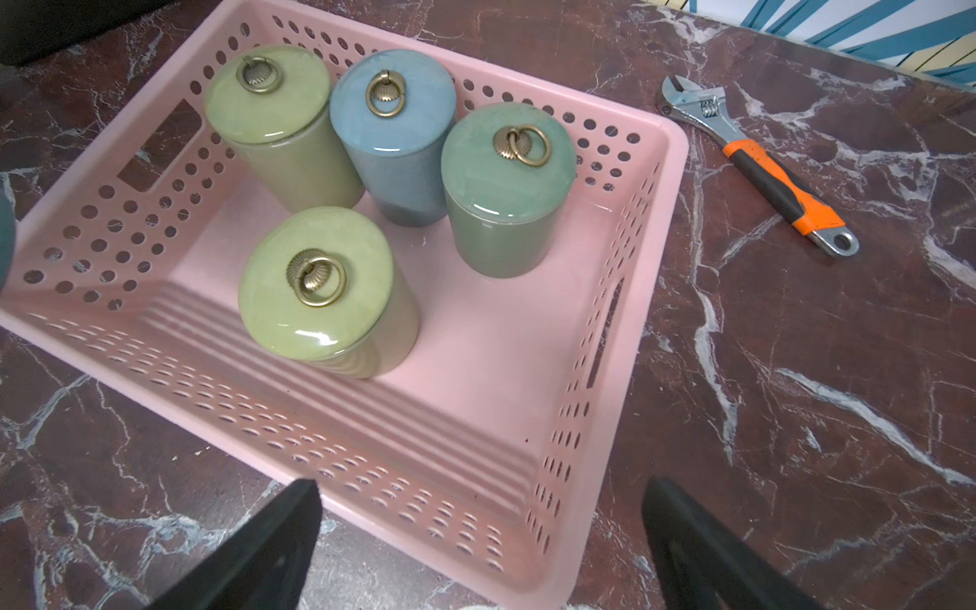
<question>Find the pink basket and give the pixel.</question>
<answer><369, 448></answer>
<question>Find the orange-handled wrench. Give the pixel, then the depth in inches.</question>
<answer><765, 169>, 11.2 inches</answer>
